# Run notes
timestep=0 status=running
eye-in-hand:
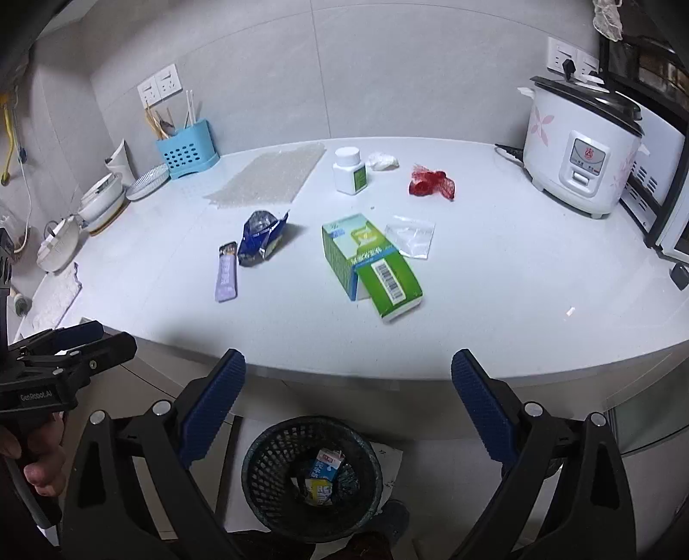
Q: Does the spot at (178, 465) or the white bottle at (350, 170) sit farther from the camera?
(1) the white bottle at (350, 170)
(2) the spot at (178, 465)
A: (1) the white bottle at (350, 170)
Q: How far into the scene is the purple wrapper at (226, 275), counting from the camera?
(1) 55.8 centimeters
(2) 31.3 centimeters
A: (2) 31.3 centimeters
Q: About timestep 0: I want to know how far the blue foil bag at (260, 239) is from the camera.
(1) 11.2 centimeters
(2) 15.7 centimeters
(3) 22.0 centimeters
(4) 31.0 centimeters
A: (4) 31.0 centimeters
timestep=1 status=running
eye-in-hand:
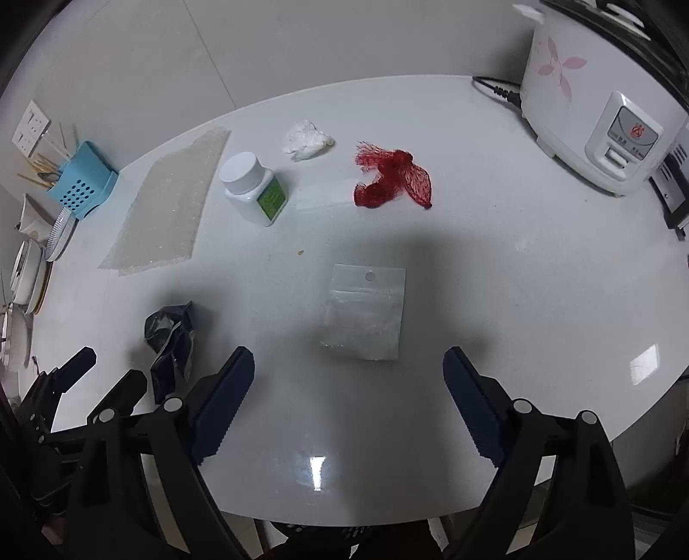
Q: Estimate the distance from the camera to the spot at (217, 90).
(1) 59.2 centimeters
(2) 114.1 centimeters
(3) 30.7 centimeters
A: (3) 30.7 centimeters
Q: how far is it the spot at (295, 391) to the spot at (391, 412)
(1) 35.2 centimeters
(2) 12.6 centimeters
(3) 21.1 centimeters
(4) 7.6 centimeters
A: (4) 7.6 centimeters
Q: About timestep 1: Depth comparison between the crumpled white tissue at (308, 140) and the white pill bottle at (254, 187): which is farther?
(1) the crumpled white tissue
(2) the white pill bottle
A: (1) the crumpled white tissue
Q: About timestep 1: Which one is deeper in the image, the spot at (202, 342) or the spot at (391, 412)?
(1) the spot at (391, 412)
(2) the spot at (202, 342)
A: (2) the spot at (202, 342)
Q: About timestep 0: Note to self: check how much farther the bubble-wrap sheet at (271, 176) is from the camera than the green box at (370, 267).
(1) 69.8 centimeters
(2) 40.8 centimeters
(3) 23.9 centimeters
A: (3) 23.9 centimeters
